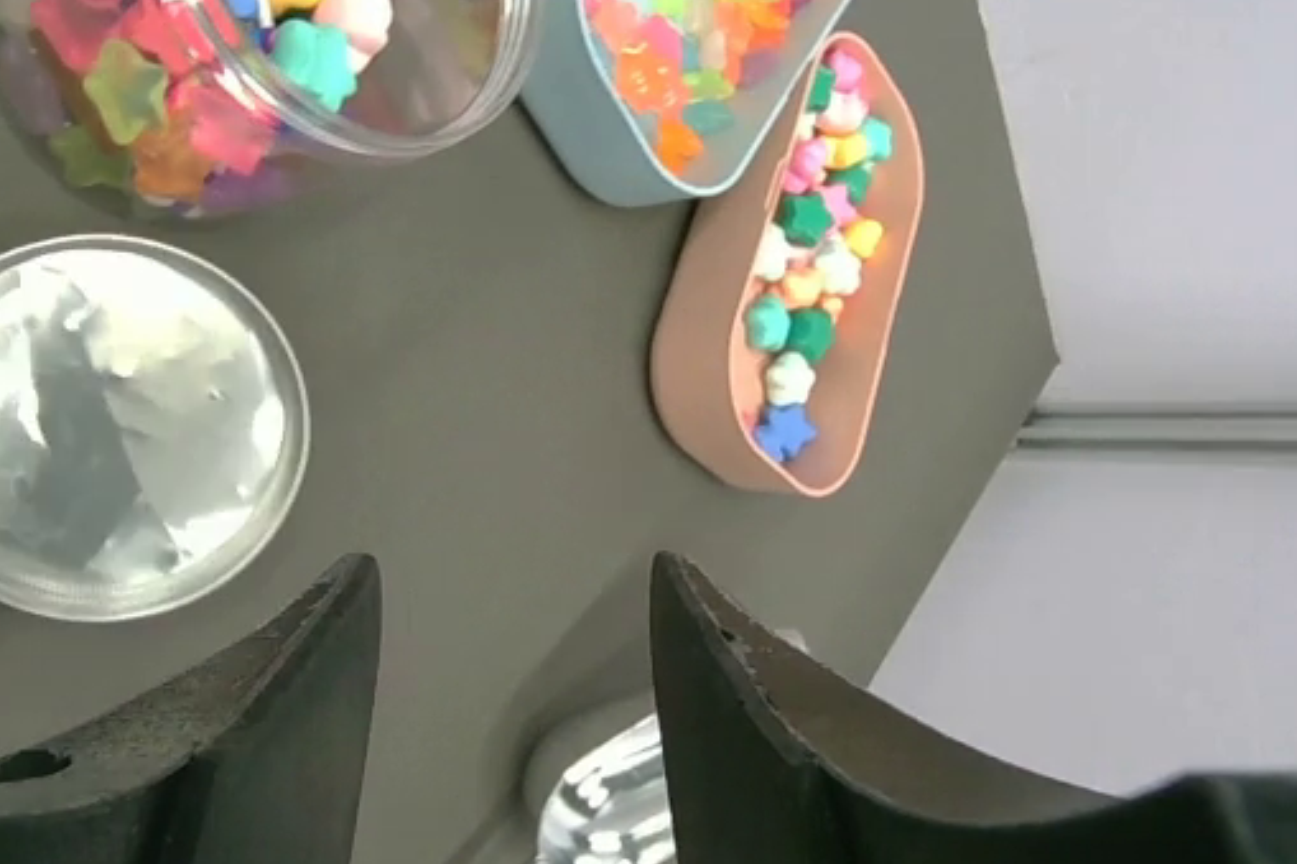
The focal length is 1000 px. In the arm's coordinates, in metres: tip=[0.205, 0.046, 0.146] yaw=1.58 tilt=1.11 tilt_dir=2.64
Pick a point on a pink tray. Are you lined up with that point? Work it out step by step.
Pink tray: at (707, 368)
Spot straight below the gripper: (131, 527)
Gap right in the picture ~ 0.192 m
Gap up in the picture ~ 0.050 m
Picture right, in the arm's axes = (cos(yaw), sin(yaw)) = (cos(1.58), sin(1.58)) = (-0.009, 1.000)
Picture up, in the arm's axes = (-sin(yaw), cos(yaw)) = (-1.000, -0.009)
Move = gap right * picture right + gap up * picture up = 0.192 * (-0.009, 1.000) + 0.050 * (-1.000, -0.009) = (-0.052, 0.192) m
Goal = tip + move = (0.205, 0.046) + (-0.052, 0.192) = (0.153, 0.238) m
Length of the move = sqrt((-0.052)**2 + 0.192**2) = 0.199 m
Lined up (within 0.02 m)? 0.199 >= 0.02, so no
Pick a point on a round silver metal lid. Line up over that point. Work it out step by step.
Round silver metal lid: at (95, 406)
Spot straight below the gripper: (131, 527)
Gap right in the picture ~ -0.011 m
Gap up in the picture ~ 0.029 m
Picture right, in the arm's axes = (cos(yaw), sin(yaw)) = (cos(1.58), sin(1.58)) = (-0.009, 1.000)
Picture up, in the arm's axes = (-sin(yaw), cos(yaw)) = (-1.000, -0.009)
Move = gap right * picture right + gap up * picture up = -0.011 * (-0.009, 1.000) + 0.029 * (-1.000, -0.009) = (-0.029, -0.011) m
Goal = tip + move = (0.205, 0.046) + (-0.029, -0.011) = (0.176, 0.035) m
Length of the move = sqrt((-0.029)**2 + (-0.011)**2) = 0.031 m
Already lined up (within 0.02 m)? 0.031 >= 0.02, so no
